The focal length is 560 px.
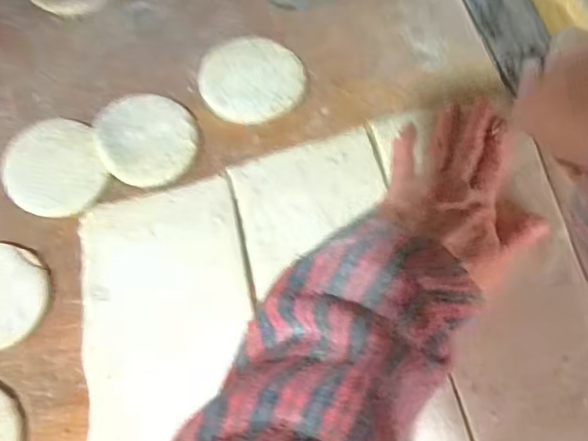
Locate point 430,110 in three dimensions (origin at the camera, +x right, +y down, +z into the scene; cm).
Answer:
(10.2, -8.2, 41.6)

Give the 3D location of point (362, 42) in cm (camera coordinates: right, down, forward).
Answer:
(5.6, -14.5, 45.5)

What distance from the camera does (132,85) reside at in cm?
44.2

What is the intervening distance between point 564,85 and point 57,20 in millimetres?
398

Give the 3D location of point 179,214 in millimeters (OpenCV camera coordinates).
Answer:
(-82, -4, 398)

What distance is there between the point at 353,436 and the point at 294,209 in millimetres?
204

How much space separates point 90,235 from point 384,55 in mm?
267

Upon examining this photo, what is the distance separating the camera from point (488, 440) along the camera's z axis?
13.56 inches

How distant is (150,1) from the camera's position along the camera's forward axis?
475 millimetres

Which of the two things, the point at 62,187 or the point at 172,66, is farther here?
the point at 172,66

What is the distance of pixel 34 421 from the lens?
36.6cm

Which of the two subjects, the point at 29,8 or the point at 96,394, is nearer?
the point at 96,394

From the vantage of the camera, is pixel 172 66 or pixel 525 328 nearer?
pixel 525 328

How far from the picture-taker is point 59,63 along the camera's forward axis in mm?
457

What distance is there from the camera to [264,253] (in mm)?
388

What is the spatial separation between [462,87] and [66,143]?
0.992 feet

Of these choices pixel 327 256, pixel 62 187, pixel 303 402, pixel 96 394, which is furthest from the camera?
pixel 62 187

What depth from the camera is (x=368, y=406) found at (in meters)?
0.218

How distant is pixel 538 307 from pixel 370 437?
0.661 ft

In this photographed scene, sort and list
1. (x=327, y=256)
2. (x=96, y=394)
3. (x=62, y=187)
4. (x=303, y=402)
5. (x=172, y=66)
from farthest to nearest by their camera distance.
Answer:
(x=172, y=66), (x=62, y=187), (x=96, y=394), (x=327, y=256), (x=303, y=402)

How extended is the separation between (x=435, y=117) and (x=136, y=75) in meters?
0.237

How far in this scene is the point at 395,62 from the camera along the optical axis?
447 millimetres

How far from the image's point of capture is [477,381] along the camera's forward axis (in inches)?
13.94
